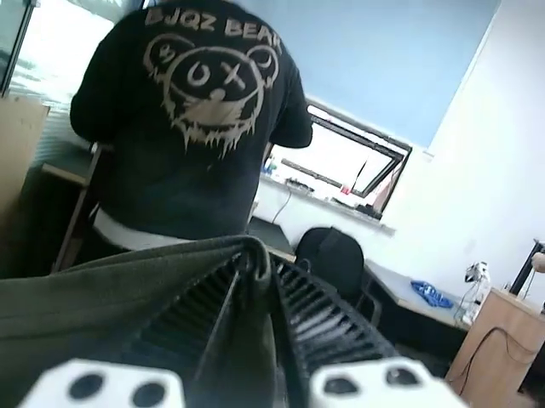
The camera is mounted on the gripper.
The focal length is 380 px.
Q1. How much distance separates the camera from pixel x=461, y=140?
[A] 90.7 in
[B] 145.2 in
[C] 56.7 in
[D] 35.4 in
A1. A

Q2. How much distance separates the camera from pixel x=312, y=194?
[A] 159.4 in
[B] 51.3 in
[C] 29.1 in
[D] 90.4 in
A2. D

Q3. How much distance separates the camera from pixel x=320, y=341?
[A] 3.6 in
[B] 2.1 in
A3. A

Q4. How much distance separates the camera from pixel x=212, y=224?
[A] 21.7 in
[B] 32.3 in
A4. B

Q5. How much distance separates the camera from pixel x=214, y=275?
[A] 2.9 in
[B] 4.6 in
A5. B

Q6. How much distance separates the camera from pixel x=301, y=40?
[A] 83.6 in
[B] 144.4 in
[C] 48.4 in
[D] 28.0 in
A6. A

